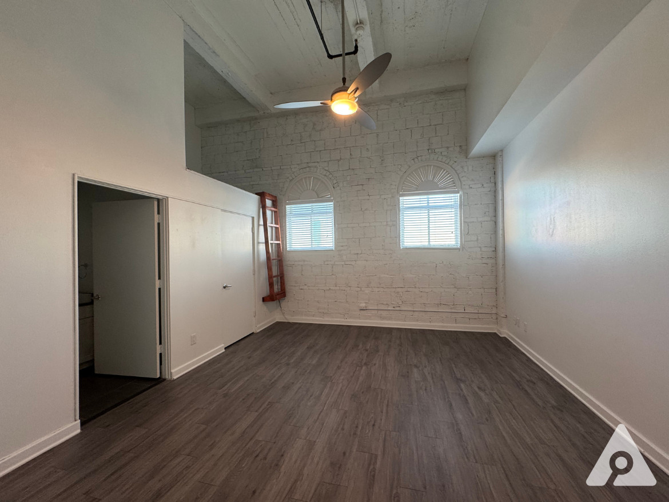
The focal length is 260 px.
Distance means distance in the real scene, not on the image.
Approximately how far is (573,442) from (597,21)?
118 inches

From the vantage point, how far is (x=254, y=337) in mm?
4477

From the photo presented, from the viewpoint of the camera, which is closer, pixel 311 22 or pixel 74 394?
pixel 74 394

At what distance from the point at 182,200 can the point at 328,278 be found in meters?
2.90

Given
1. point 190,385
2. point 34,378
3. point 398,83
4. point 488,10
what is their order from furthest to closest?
point 398,83
point 488,10
point 190,385
point 34,378

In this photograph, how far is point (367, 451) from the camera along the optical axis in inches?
72.7

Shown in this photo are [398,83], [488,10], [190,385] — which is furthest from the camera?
[398,83]

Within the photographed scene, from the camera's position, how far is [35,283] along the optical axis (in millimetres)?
1872

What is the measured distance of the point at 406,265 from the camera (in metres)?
4.87

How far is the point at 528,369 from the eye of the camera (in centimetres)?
308

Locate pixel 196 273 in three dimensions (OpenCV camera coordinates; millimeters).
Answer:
(-1783, 285, 3426)

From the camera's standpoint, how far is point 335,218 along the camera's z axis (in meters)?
5.18

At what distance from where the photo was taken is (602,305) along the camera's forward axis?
2.19 m

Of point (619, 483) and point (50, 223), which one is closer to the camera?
point (619, 483)

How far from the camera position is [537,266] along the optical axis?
10.8 ft

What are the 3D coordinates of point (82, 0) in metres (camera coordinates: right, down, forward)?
(-2.11, -2.09, 2.20)

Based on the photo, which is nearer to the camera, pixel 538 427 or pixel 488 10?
pixel 538 427

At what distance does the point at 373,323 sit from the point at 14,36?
17.0 feet

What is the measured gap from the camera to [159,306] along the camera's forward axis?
9.83ft

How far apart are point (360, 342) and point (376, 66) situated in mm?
3565

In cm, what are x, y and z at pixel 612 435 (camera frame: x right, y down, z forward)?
(205, 136, 195)

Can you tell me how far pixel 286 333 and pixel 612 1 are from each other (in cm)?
503

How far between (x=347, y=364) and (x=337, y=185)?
10.7 feet
